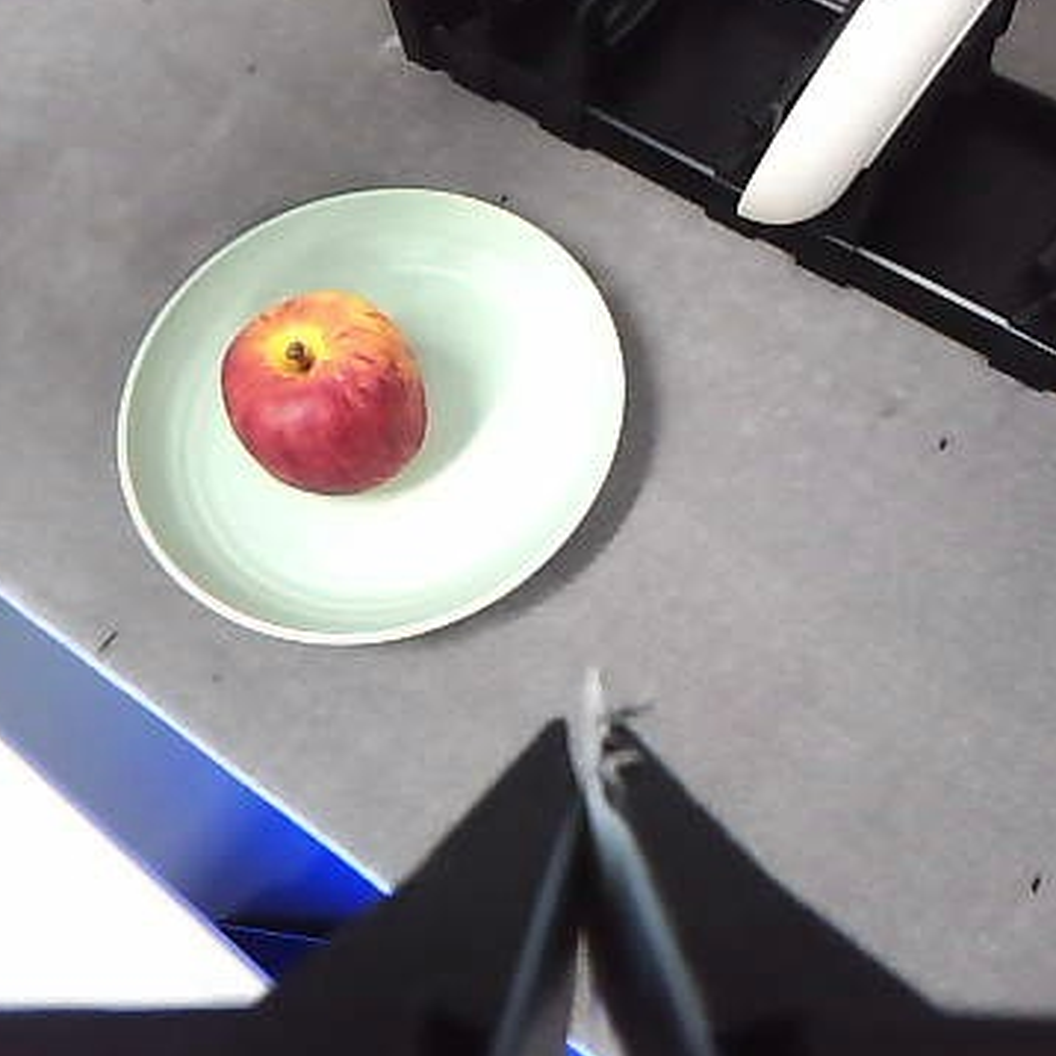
<question>how wide would u say the apple is
Answer in centimetres. A rough figure will do.</question>
<answer>7 cm</answer>
<question>Determine the physical width of the plate. Answer in centimetres. A rough figure will do.</question>
<answer>20 cm</answer>
<question>What is the direct line distance between the plate at (482, 432) and the rack at (594, 4)? Answer in centimetres. A rough figure will do.</question>
<answer>17 cm</answer>
